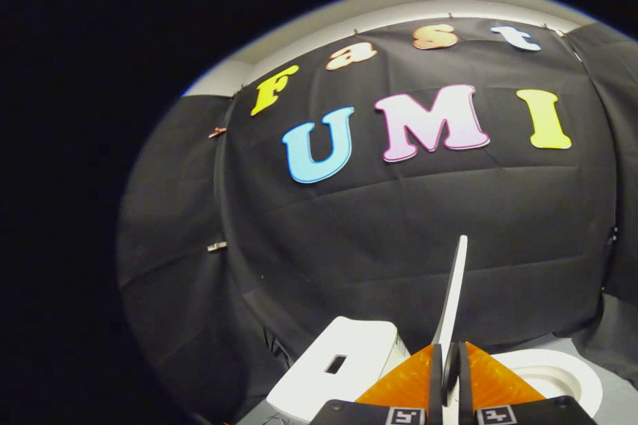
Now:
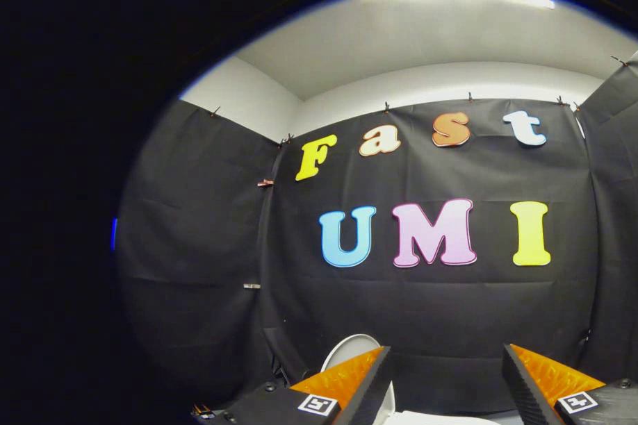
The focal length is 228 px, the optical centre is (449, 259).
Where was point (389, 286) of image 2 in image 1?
[382, 188]
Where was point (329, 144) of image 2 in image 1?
[289, 73]
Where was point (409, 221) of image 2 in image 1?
[398, 111]
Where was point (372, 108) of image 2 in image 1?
[338, 38]
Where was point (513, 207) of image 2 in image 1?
[520, 93]
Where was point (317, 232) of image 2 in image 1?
[282, 152]
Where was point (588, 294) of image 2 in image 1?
[612, 187]
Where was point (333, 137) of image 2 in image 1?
[294, 67]
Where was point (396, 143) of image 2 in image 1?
[371, 52]
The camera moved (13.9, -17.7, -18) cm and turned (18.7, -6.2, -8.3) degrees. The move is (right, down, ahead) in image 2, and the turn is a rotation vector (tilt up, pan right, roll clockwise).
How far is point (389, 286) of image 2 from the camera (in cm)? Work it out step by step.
Same point in image 1: (382, 188)
Lens distortion: too large to triangulate
Depth by eye: about 94.0 cm
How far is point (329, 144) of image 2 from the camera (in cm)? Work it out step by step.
Same point in image 1: (289, 73)
Lens distortion: too large to triangulate
Depth by eye: about 106.3 cm
